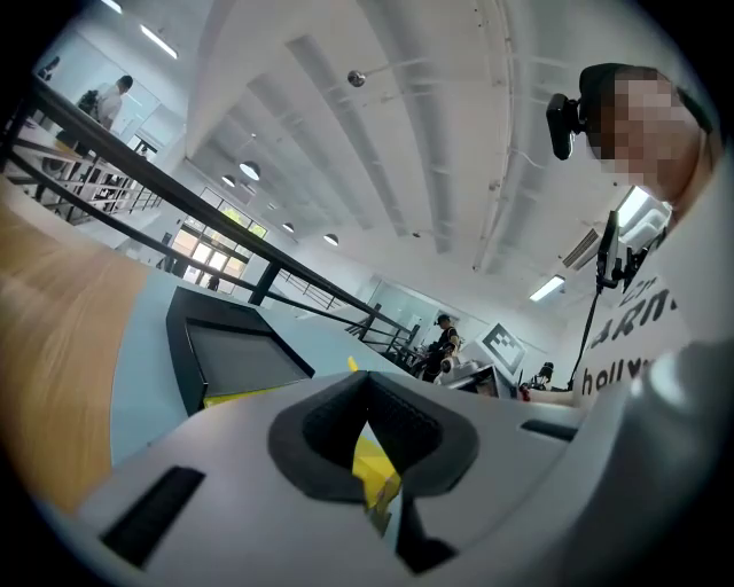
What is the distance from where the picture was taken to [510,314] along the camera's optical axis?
3811 millimetres

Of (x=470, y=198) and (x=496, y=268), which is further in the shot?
(x=496, y=268)

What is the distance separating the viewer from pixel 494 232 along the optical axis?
277.1cm

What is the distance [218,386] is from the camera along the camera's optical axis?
0.486 feet

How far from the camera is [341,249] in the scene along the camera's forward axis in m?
6.112

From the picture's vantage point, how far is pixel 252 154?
3655 mm

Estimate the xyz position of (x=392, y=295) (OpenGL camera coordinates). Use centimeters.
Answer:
(79.2, -16.3, -552.4)

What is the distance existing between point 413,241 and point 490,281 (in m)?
2.590

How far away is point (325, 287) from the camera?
1.217m

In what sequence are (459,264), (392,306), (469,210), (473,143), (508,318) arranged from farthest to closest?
(392,306)
(459,264)
(508,318)
(469,210)
(473,143)

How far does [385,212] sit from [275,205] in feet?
13.532

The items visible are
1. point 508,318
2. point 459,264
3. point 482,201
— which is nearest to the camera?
point 482,201

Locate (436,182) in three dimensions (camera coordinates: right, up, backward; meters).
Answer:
(1.313, 2.073, -2.901)

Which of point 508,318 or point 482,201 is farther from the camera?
point 508,318

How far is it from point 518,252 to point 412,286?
2885 mm

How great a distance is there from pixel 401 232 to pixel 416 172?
2381 mm

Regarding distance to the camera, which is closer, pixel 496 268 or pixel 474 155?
pixel 474 155

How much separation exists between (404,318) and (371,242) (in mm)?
2754

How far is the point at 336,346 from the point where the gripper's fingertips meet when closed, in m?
0.756

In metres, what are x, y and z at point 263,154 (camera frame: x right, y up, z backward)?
(-2.907, 3.777, -3.621)

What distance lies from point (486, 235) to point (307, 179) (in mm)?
4813

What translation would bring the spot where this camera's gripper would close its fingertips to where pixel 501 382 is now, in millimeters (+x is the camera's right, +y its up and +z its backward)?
(132, -44, -33)

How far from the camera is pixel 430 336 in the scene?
4.798 m

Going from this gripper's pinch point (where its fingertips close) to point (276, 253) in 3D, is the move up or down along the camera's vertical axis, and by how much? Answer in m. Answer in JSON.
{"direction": "up", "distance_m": 0.236}

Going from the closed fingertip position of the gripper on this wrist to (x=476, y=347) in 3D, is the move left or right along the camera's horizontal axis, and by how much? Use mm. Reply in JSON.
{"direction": "right", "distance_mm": 113}

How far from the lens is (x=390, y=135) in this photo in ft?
8.043

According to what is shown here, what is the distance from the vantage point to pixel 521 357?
0.158m
